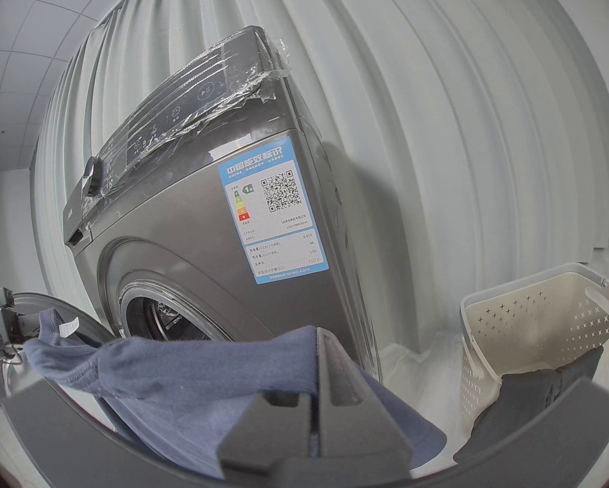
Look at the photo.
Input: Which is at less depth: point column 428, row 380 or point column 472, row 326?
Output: point column 472, row 326
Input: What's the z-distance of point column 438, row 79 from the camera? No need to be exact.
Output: 16 in
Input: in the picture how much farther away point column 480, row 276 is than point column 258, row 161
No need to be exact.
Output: 18 in
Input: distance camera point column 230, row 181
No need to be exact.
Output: 6 in
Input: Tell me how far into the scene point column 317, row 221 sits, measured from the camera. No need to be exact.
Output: 6 in
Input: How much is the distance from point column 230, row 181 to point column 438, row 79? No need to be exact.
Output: 29 in
